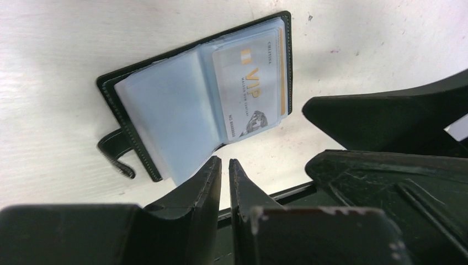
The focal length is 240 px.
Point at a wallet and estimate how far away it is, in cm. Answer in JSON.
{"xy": [200, 96], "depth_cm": 19.3}
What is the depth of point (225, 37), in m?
0.182
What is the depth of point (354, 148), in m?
0.169
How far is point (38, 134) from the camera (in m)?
0.156
